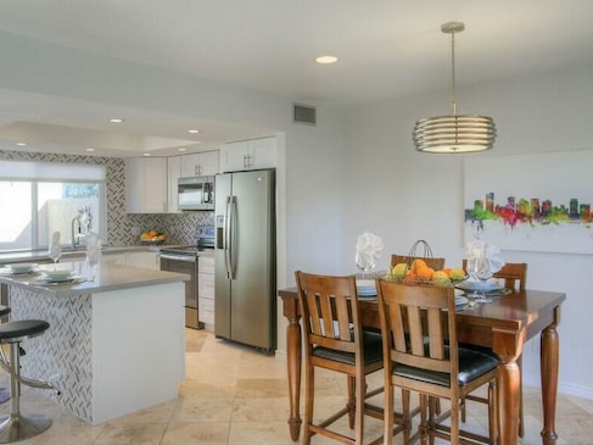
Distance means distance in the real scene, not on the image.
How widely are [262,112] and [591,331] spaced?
3170mm

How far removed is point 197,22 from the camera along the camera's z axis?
8.90 feet

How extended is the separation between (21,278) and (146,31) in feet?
6.56

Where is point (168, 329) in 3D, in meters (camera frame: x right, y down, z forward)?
(-0.97, 0.81, 3.66)

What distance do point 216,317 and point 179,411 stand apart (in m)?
1.79

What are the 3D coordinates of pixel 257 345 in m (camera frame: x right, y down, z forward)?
(-0.39, 1.21, 4.83)

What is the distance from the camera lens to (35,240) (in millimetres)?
6050

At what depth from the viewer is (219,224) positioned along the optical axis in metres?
5.09

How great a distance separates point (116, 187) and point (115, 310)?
377 centimetres

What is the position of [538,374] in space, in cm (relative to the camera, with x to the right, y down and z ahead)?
(197, 124, 407)

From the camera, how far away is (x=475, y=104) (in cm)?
431

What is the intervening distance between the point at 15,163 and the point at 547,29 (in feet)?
18.8

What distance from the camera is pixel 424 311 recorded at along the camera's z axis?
2500 millimetres

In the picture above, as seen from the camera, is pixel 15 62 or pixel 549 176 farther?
pixel 549 176

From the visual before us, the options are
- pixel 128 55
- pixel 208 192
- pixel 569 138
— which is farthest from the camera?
pixel 208 192

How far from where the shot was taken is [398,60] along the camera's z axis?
11.5 feet

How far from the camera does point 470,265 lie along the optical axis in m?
2.90

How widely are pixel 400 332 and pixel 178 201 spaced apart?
438cm

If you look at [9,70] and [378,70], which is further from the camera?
[378,70]

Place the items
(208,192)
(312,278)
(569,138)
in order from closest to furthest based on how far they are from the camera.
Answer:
(312,278) < (569,138) < (208,192)

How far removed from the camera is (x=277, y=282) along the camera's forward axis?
4.70 meters

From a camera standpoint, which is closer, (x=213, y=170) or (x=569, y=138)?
(x=569, y=138)

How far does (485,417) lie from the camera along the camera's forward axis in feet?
11.3
